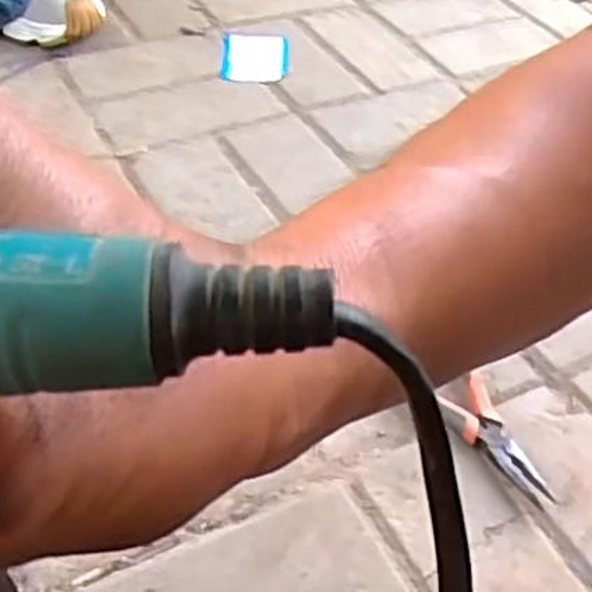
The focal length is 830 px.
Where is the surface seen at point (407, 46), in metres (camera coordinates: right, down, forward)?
(0.138, -0.308, 1.004)

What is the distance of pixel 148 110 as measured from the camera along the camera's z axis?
85.6 cm

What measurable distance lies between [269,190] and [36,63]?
31.9cm

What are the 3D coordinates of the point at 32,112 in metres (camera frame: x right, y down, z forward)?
(-0.263, -0.185, 0.829)

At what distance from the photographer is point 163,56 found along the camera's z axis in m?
0.933

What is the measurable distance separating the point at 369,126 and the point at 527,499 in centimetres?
45.0

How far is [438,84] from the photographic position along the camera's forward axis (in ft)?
3.065

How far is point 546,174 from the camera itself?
0.231 metres

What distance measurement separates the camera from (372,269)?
0.172 meters

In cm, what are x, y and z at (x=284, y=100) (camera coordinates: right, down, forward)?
(-1.1, -21.2, 88.8)

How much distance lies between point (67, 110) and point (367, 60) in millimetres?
348

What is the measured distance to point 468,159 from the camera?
223 mm

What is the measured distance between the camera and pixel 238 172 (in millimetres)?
794

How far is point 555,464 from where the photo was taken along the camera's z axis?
56.9 centimetres

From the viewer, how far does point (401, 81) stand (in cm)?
93.1
